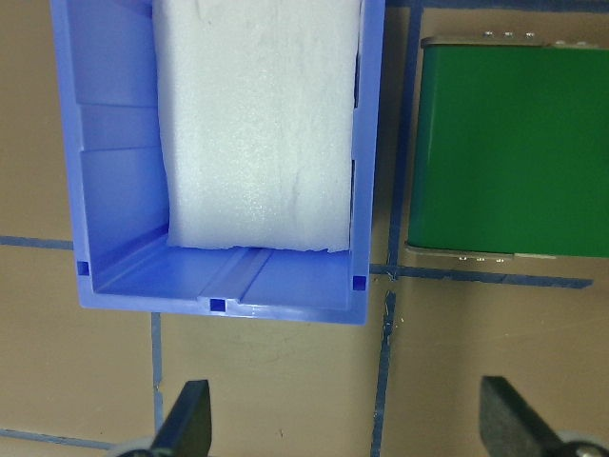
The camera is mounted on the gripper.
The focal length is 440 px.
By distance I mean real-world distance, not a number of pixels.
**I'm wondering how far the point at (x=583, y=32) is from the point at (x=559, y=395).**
33.8 centimeters

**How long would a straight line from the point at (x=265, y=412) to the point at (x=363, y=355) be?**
12.6 centimeters

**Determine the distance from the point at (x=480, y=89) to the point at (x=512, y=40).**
3.9 centimeters

